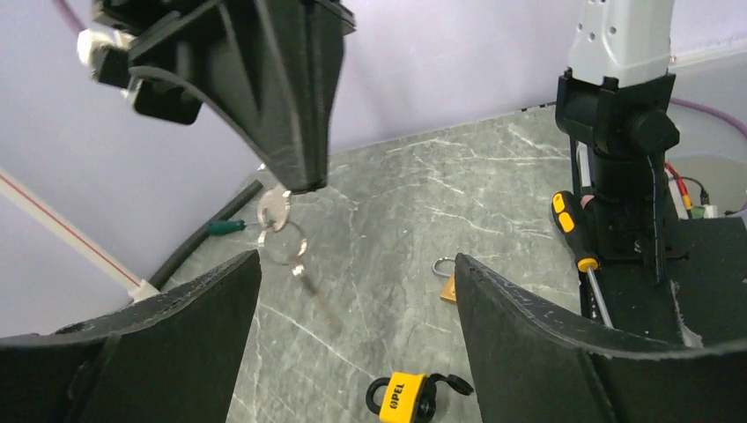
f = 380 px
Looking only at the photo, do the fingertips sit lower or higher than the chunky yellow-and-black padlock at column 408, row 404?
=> Higher.
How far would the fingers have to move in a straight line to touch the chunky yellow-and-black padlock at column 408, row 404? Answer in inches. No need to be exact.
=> 9 in.
